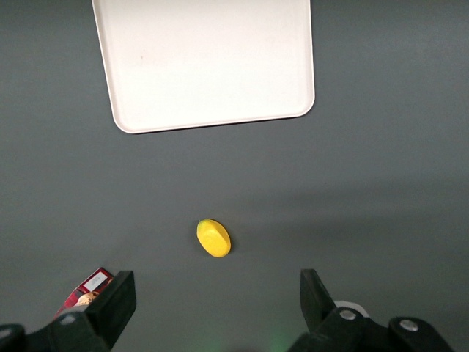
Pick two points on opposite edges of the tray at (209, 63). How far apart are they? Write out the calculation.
Physical size ≈ 38.3 cm
Opposite edges: (104, 67), (312, 56)
Size in pixels = √((312 - 104)² + (67 - 56)²) = 208 px
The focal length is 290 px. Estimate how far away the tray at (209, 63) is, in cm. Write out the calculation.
Distance from the camera = focal length · physical size / size in pixels = 290 · 38.3 / 208 = 53.4 cm
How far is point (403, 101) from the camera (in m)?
0.517
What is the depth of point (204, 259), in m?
0.610
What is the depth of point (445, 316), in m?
0.609
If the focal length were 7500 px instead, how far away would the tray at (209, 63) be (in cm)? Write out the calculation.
Distance from the camera = focal length · physical size / size in pixels = 7500 · 38.3 / 208 = 1381.0 cm
